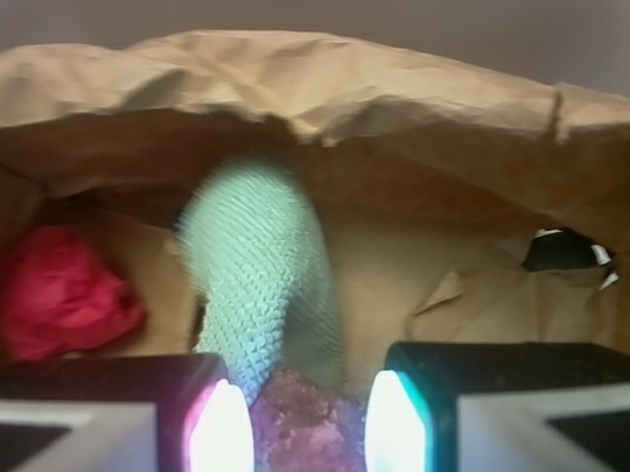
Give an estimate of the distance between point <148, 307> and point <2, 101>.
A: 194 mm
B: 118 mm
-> B
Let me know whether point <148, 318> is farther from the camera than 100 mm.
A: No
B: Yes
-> B
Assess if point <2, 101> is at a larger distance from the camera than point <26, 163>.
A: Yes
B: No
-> B
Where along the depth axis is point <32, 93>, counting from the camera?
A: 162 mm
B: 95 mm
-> B
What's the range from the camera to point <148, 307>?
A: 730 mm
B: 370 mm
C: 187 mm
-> C
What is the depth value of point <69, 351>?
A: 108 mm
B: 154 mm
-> B
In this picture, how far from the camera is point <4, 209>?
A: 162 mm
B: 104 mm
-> A
